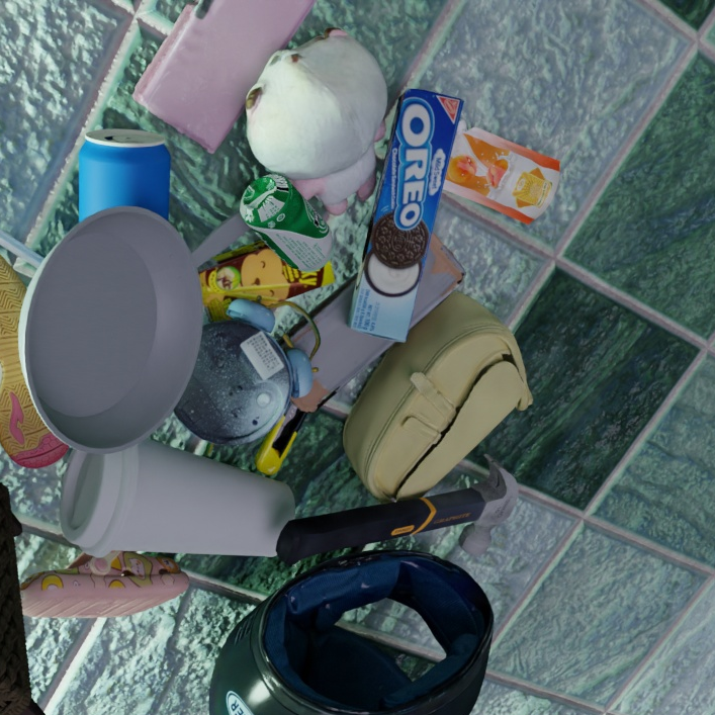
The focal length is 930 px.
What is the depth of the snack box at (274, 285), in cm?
90.4
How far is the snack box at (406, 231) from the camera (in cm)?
86.4
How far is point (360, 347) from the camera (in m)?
0.894
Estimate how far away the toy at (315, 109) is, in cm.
83.1
